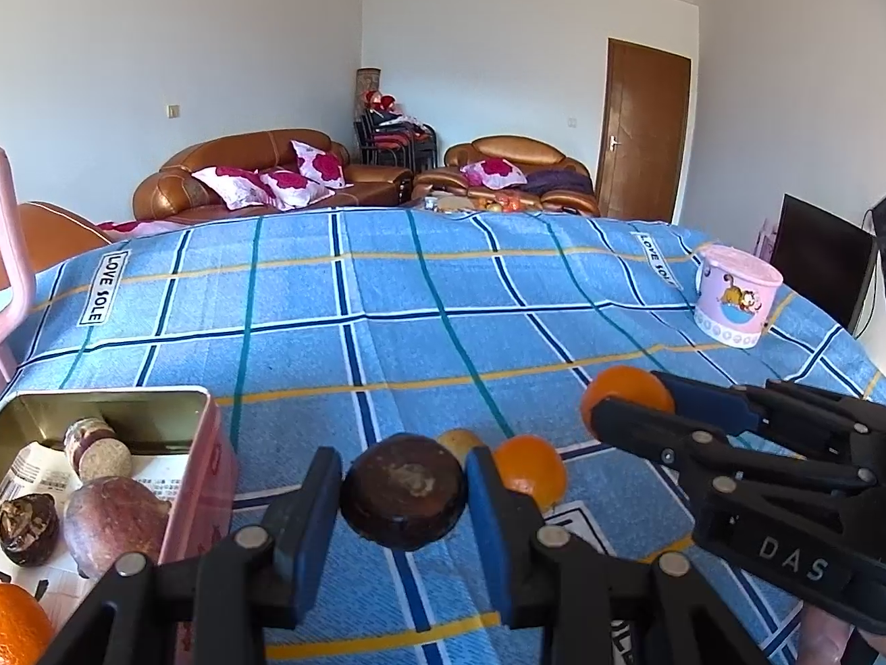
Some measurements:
| the dark brown fruit at (404, 490) measured width | 0.034 m |
| estimated depth of the purple-brown fruit at (111, 518) | 0.115 m |
| 3D distance between the blue checked cloth at (344, 329) and the dark brown fruit at (404, 490) | 0.213 m |
| the blue checked cloth camera range | 0.311 m |
| lens-to-pink tin at (738, 284) distance | 0.303 m |
